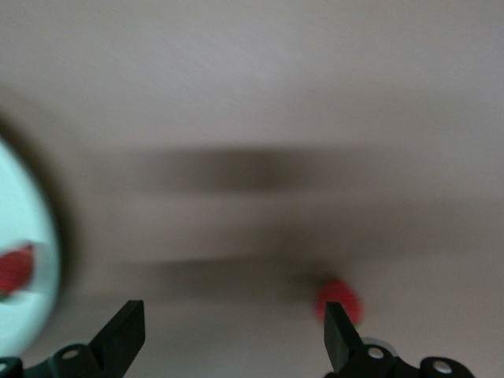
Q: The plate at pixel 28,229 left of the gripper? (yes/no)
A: Yes
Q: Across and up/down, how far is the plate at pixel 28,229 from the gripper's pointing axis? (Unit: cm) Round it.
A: Left by 13 cm, then up by 4 cm.
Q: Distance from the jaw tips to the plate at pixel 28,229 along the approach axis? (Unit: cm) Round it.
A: Approximately 3 cm.
